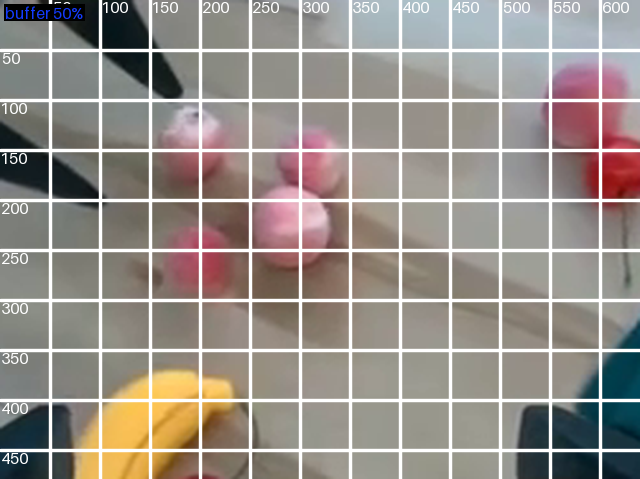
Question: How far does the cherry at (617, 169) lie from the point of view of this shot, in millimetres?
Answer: 322 mm.

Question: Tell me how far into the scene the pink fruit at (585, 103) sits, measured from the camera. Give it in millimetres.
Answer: 331 mm.

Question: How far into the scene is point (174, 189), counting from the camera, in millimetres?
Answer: 383 mm.

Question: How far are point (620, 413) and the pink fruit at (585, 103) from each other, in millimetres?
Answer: 119 mm.

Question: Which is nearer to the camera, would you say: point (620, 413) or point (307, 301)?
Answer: Point (620, 413).

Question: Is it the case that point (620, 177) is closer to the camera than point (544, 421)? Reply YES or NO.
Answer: NO.

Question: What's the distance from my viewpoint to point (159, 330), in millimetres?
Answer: 353 mm.

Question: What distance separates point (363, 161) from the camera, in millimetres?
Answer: 368 mm.

